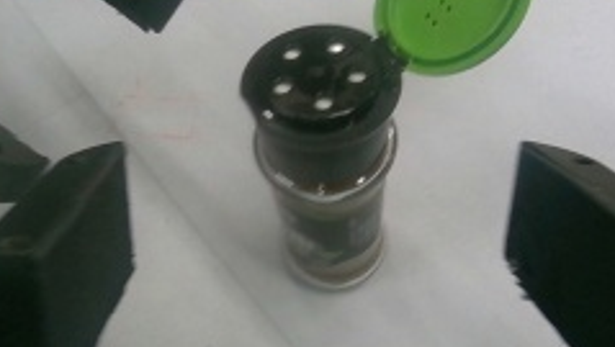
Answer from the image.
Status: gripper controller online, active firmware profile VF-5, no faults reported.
Q: Pick the farther one: the spice jar located at (330, 212) or pixel (500, 314). Tell me briefly.
A: The more distant is pixel (500, 314).
Q: Estimate the camera's range to pixel (299, 155). Tell me briefly.
A: 14.3 cm or so.
Q: whether pixel (508, 109) is farther from the viewer than pixel (317, 322)
Write 1 for yes and 0 for no.
A: 1
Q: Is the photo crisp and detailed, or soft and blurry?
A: The photo is soft and blurry, with little fine detail.
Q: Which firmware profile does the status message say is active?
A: The active firmware profile is VF-5.
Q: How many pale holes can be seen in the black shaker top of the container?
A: Five holes
Q: closest to cam between pixel (394, 178) and pixel (322, 109)? Tell me briefly.
A: That's pixel (322, 109).
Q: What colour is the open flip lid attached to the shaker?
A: Bright green
